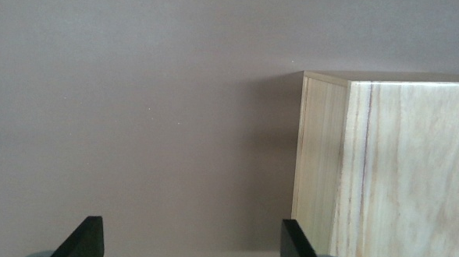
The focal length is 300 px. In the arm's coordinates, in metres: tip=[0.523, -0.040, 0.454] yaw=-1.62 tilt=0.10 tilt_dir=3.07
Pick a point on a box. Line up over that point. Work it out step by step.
Box: pixel (381, 173)
Spot straight below the gripper: (207, 111)
Offset right in the picture ≈ 0.247 m
Offset up in the picture ≈ -0.062 m
Picture right, in the arm's axes = (cos(yaw), sin(yaw)) = (cos(-1.62), sin(-1.62)) = (-0.049, -0.999)
Picture up, in the arm's axes = (-sin(yaw), cos(yaw)) = (0.999, -0.049)
Move = offset right * picture right + offset up * picture up = 0.247 * (-0.049, -0.999) + (-0.062) * (0.999, -0.049) = (-0.074, -0.244) m
Goal = tip + move = (0.523, -0.040) + (-0.074, -0.244) = (0.449, -0.284) m
Distance to move = sqrt((-0.074)^2 + (-0.244)^2) = 0.255 m
Lined up before the move (within 0.02 m)? 0.255 >= 0.02, so no
